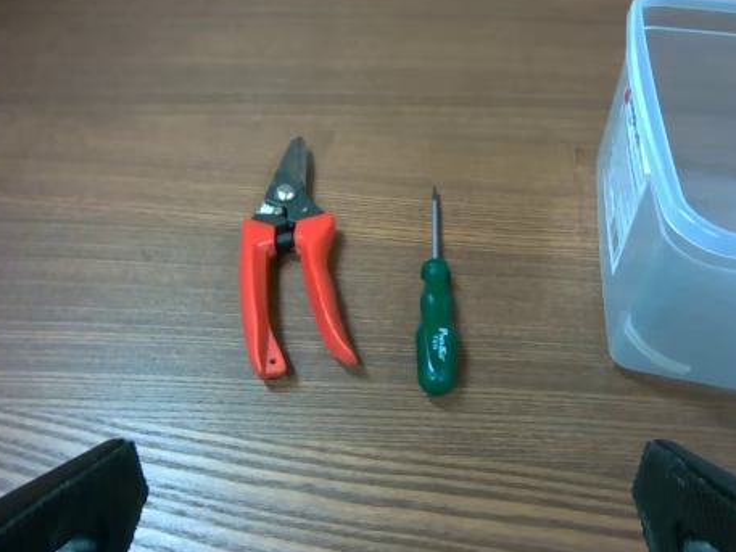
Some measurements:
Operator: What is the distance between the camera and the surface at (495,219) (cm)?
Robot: About 30.3 cm.
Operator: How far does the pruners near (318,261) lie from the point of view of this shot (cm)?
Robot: About 26.5 cm.
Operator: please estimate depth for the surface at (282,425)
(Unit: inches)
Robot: About 9.0 in.
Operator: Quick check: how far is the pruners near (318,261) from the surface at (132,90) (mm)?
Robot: About 253 mm.
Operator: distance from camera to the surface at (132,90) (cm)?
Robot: About 41.1 cm.
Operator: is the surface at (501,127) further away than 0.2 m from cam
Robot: Yes.
